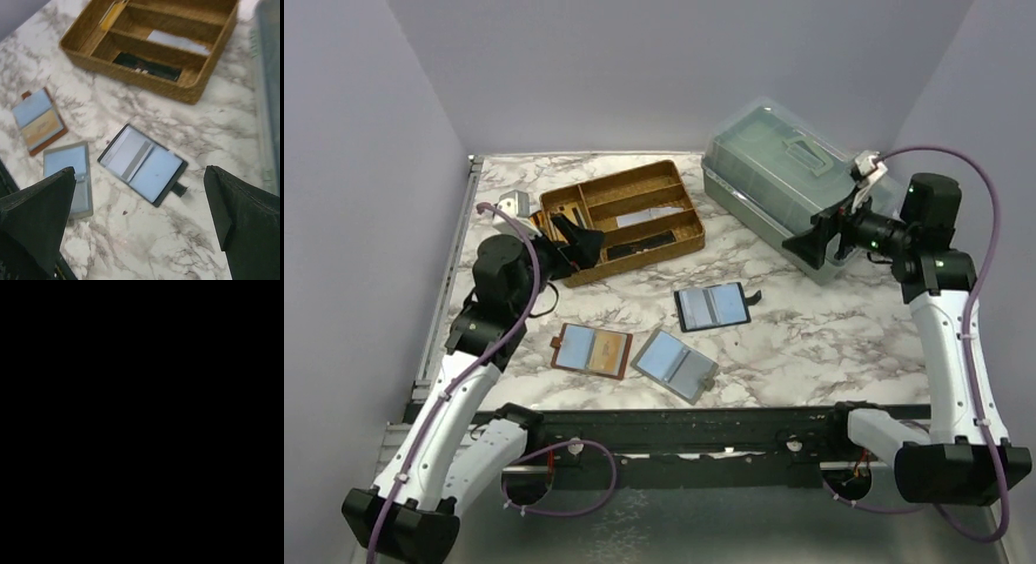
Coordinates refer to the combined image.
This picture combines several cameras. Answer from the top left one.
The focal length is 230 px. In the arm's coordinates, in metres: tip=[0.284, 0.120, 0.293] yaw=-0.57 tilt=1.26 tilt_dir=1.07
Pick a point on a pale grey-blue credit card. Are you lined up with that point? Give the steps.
Pale grey-blue credit card: pixel (127, 153)
Going straight down, the gripper lands at: (180, 211)
Gap right in the image: about -0.098 m
Gap up in the image: about 0.116 m
Image right, in the arm's axes = (cos(yaw), sin(yaw)) = (cos(-0.57), sin(-0.57)) = (0.842, -0.540)
Image up, in the arm's axes = (-sin(yaw), cos(yaw)) = (0.540, 0.842)
Move = gap right * image right + gap up * image up = -0.098 * (0.842, -0.540) + 0.116 * (0.540, 0.842) = (-0.020, 0.151) m
Target = tip + move = (0.284, 0.120) + (-0.020, 0.151) = (0.264, 0.271) m
Length of the move = sqrt((-0.020)^2 + 0.151^2) = 0.152 m
Lined up (within 0.02 m)? 0.152 >= 0.02, so no
